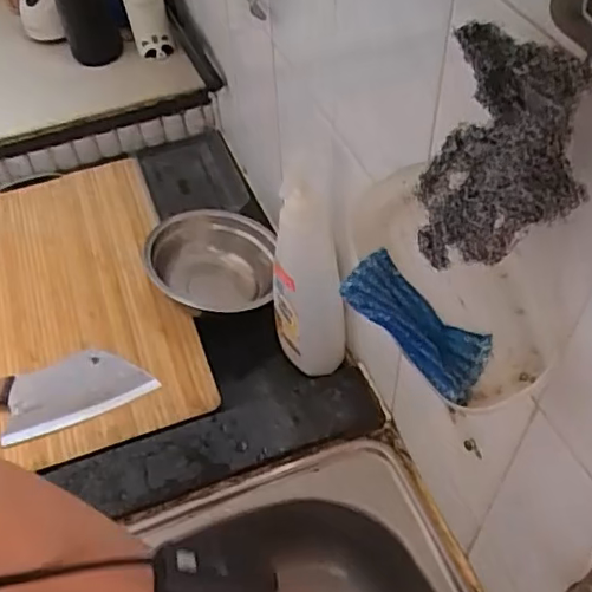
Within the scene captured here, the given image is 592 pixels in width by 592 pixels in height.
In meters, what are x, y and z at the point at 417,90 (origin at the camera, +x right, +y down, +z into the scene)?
(0.185, -0.313, 1.043)

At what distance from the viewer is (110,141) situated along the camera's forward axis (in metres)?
0.982

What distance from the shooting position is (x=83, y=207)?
93.5 cm

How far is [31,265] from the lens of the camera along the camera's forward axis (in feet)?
2.827

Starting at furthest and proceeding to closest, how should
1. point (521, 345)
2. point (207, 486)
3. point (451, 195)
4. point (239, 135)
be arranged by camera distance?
point (239, 135)
point (207, 486)
point (521, 345)
point (451, 195)

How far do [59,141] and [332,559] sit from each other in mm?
666

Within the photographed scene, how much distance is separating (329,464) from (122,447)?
211mm

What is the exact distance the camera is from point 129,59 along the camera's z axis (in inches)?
40.51

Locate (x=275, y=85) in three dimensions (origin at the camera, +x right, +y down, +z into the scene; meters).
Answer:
(-0.031, -0.327, 1.064)

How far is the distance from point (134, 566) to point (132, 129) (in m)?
0.744

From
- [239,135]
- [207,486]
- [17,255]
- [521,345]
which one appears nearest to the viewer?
[521,345]

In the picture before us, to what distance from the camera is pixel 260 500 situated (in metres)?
0.678

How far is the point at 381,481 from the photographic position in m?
0.678

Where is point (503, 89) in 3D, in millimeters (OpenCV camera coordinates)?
(88, -88, 291)

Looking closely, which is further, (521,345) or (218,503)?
(218,503)

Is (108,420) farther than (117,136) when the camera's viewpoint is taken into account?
No

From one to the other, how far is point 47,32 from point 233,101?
296mm

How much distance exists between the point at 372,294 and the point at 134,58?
79.0cm

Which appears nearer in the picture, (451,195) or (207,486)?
(451,195)

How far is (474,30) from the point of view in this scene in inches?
11.83

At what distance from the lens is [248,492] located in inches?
26.71

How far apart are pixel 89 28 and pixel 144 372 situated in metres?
0.557

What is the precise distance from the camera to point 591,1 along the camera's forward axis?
26.9 cm
